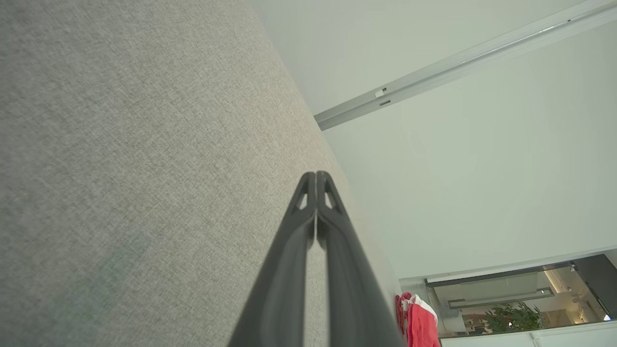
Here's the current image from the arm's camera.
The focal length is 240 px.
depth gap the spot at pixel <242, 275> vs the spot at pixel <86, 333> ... 8.1 centimeters
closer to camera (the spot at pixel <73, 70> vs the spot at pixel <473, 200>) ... the spot at pixel <73, 70>
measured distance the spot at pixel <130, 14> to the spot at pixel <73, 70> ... 6.9 centimeters
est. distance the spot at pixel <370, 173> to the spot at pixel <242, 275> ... 76.6 centimeters
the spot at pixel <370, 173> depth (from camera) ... 89.2 centimeters
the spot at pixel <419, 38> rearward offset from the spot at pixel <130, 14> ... 44.6 centimeters
